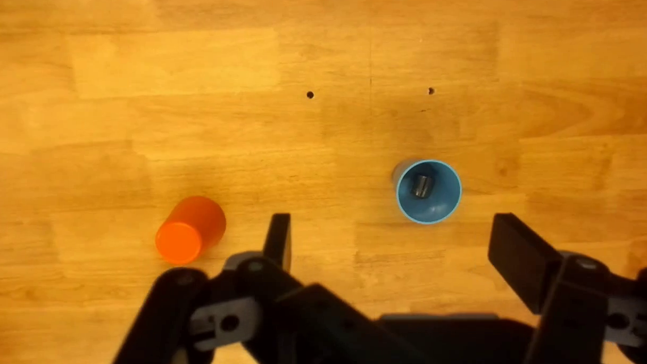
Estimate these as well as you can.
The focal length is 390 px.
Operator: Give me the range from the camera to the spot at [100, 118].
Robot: It's roughly 52.8 centimetres from the lens.
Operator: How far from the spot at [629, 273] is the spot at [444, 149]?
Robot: That's roughly 32.8 centimetres.
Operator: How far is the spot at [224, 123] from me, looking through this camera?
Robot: I'd estimate 52.6 centimetres.
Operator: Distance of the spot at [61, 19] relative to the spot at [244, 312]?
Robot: Somewhere around 55.9 centimetres.
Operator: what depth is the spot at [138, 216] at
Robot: Roughly 55.6 centimetres.
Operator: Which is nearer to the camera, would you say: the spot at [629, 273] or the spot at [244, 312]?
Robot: It looks like the spot at [244, 312] is nearer.
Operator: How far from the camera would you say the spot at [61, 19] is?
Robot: Estimated at 50.4 centimetres.
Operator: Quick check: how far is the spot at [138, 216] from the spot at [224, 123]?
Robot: About 18.5 centimetres.
